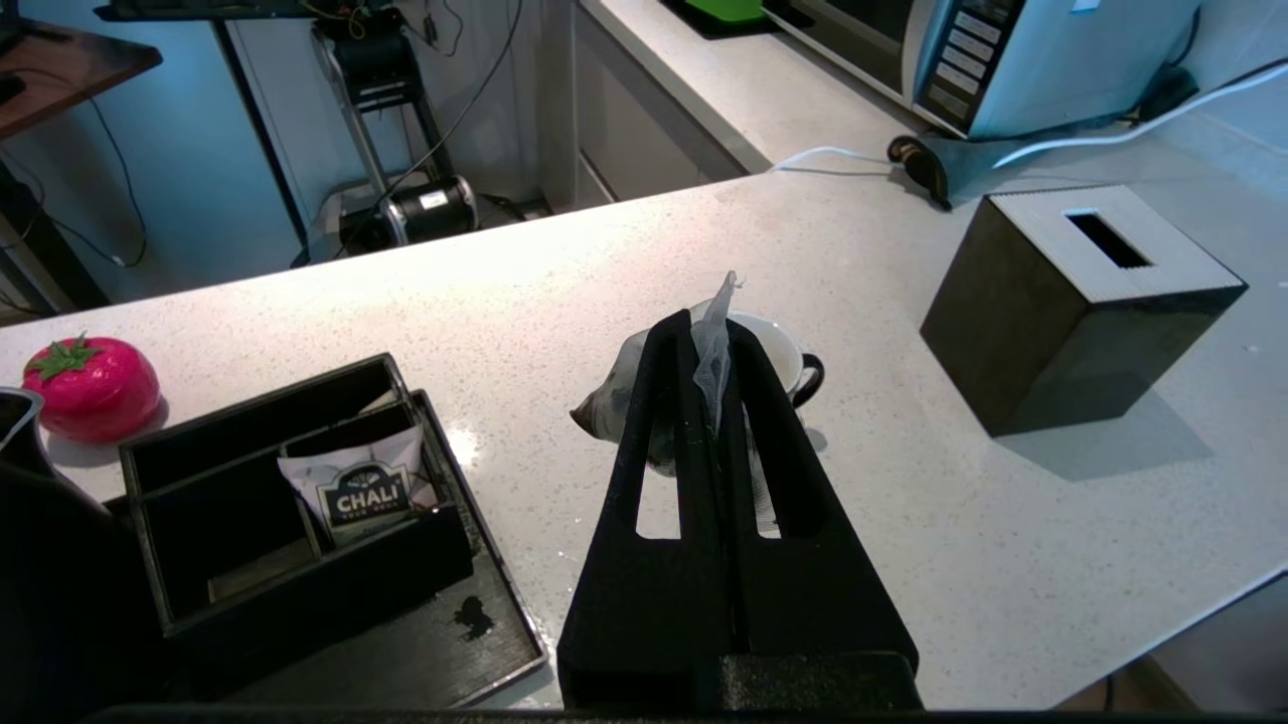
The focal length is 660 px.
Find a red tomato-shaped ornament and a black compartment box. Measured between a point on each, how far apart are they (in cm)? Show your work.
Red tomato-shaped ornament: pixel (92, 375), depth ~ 45.6 cm
Black compartment box: pixel (216, 509), depth ~ 39.7 cm
Difference across the image ~ 15.0 cm
Depth difference = 45.6 - 39.7 = 5.9 cm
Straight-line distance = sqrt(difference across the image**2 + depth difference**2) = sqrt(15.0**2 + 5.9**2) = 16.1 cm
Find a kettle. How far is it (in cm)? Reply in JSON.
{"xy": [83, 662], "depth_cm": 32.8}
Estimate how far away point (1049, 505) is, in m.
0.489
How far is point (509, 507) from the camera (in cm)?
47.2
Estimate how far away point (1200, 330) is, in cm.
46.3
